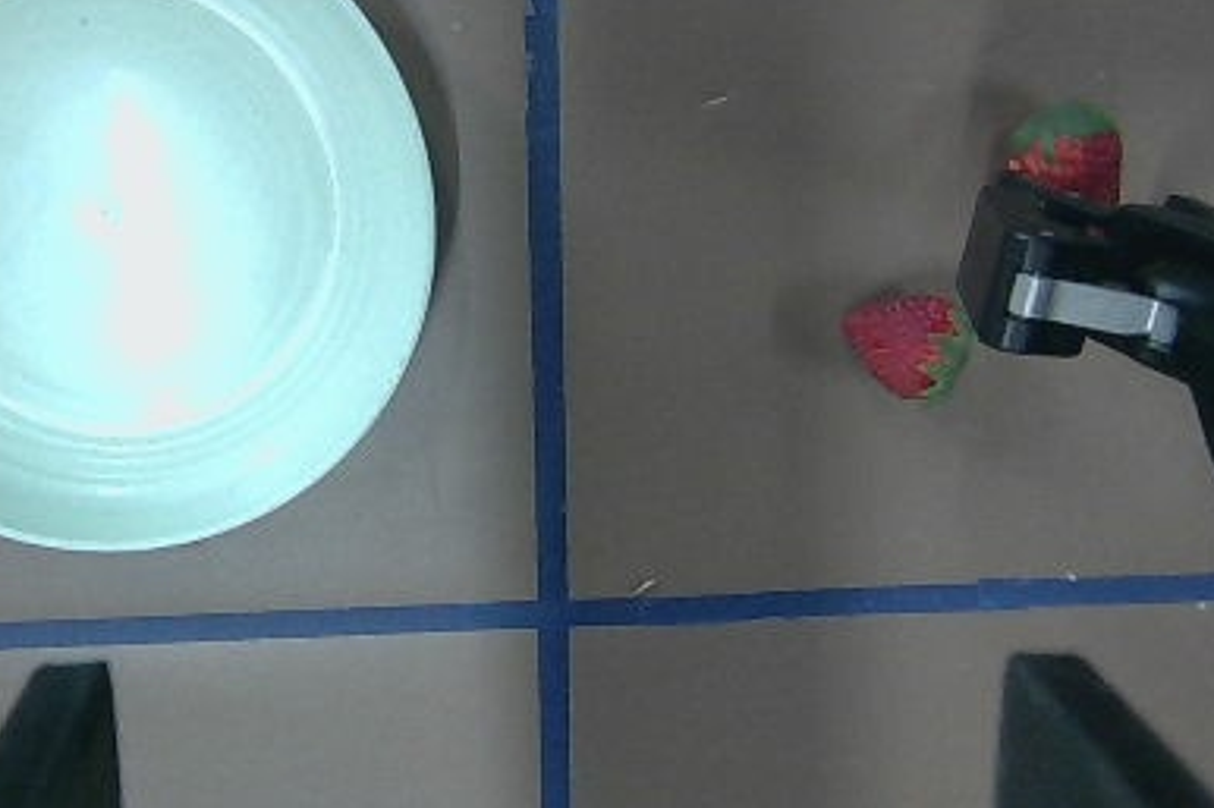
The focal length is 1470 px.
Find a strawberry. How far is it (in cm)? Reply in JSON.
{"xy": [910, 337], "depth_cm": 42.6}
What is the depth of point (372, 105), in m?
0.41
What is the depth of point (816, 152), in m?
0.43
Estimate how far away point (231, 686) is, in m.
0.48
